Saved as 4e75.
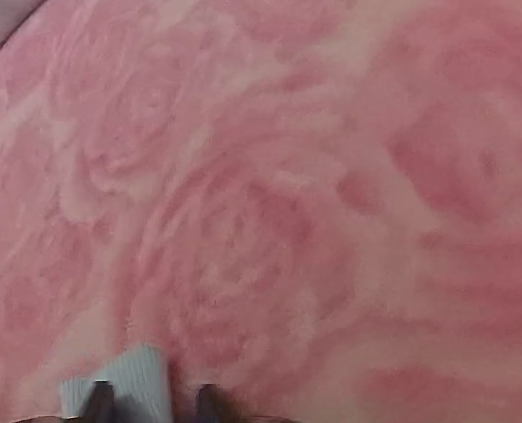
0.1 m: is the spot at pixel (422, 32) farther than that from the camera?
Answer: yes
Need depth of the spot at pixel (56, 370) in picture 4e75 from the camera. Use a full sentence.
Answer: Measured from the camera, the spot at pixel (56, 370) in picture 4e75 is 0.226 m away.
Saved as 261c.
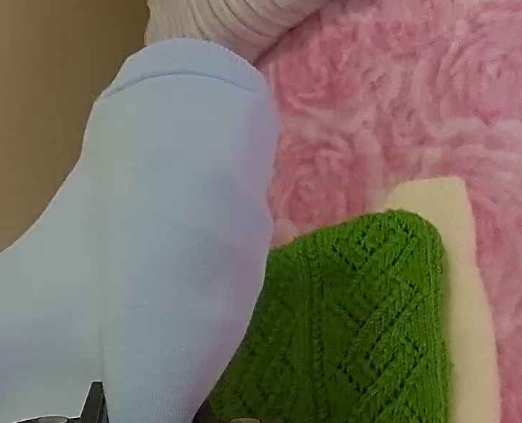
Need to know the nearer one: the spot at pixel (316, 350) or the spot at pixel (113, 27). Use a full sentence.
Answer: From the camera's viewpoint, the closer of the spot at pixel (316, 350) and the spot at pixel (113, 27) is the spot at pixel (316, 350).
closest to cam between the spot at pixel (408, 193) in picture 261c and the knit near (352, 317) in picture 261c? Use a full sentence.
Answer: Between the spot at pixel (408, 193) in picture 261c and the knit near (352, 317) in picture 261c, the one closer to the camera is the knit near (352, 317) in picture 261c.
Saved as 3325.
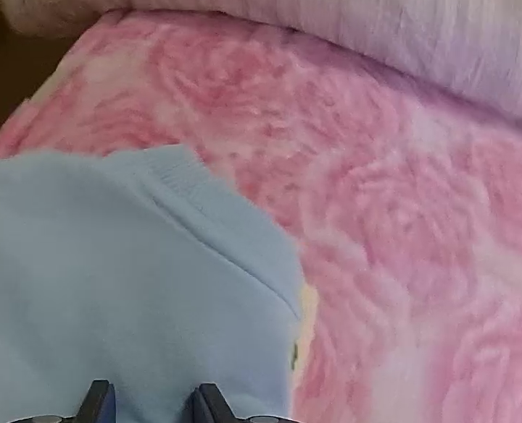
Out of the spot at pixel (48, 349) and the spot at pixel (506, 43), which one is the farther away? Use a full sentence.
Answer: Comparing the spot at pixel (48, 349) with the spot at pixel (506, 43), the object at greater depth is the spot at pixel (506, 43).
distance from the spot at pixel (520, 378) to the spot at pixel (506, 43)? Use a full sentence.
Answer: Measured in 3D, the distance from the spot at pixel (520, 378) to the spot at pixel (506, 43) is 0.262 m.
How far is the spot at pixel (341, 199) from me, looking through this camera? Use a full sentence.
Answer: The spot at pixel (341, 199) appears at a camera distance of 0.361 m.
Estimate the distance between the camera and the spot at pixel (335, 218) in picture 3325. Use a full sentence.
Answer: Looking through the camera, the spot at pixel (335, 218) in picture 3325 is about 0.350 m away.
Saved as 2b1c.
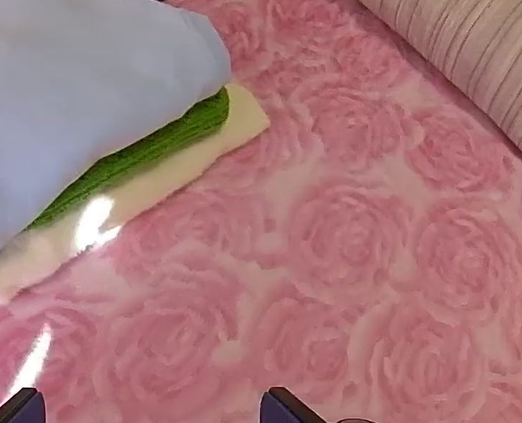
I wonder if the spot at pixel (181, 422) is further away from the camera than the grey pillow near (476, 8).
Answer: no
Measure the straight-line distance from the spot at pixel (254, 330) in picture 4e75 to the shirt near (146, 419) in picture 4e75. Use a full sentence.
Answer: The shirt near (146, 419) in picture 4e75 lies at a distance from the spot at pixel (254, 330) in picture 4e75 of about 0.045 m.
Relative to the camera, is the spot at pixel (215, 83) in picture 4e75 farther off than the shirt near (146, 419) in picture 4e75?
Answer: yes
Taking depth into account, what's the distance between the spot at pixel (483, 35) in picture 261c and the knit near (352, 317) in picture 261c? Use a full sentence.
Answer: The spot at pixel (483, 35) in picture 261c and the knit near (352, 317) in picture 261c sit about 0.274 m from each other.
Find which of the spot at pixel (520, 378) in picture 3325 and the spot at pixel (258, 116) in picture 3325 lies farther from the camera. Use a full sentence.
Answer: Of the spot at pixel (520, 378) in picture 3325 and the spot at pixel (258, 116) in picture 3325, the more distant from the viewpoint is the spot at pixel (258, 116) in picture 3325.
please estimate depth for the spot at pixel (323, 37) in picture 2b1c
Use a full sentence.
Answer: Relative to the camera, the spot at pixel (323, 37) in picture 2b1c sits at a depth of 0.665 m.
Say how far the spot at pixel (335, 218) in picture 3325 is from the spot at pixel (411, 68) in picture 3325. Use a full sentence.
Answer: A straight line from the spot at pixel (335, 218) in picture 3325 to the spot at pixel (411, 68) in picture 3325 would be 0.177 m long.
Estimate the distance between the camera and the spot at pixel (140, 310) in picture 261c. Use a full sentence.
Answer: In camera coordinates, the spot at pixel (140, 310) in picture 261c has a depth of 0.108 m.
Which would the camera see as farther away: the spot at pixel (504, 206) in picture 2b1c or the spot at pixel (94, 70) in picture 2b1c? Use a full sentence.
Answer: Looking at the spot at pixel (504, 206) in picture 2b1c and the spot at pixel (94, 70) in picture 2b1c, the one further back is the spot at pixel (504, 206) in picture 2b1c.
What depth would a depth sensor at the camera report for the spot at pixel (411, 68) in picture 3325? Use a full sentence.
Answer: The camera sees the spot at pixel (411, 68) in picture 3325 at a depth of 0.442 m.
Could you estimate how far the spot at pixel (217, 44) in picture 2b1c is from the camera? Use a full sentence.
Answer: The photo places the spot at pixel (217, 44) in picture 2b1c at a depth of 0.463 m.
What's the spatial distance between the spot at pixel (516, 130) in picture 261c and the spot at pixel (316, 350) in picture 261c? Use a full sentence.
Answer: A straight line from the spot at pixel (516, 130) in picture 261c to the spot at pixel (316, 350) in picture 261c would be 0.221 m long.
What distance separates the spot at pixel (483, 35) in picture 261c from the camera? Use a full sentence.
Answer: The depth of the spot at pixel (483, 35) in picture 261c is 0.411 m.
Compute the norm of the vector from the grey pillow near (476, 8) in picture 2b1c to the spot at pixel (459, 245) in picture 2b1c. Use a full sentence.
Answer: The distance from the grey pillow near (476, 8) in picture 2b1c to the spot at pixel (459, 245) in picture 2b1c is 0.290 m.
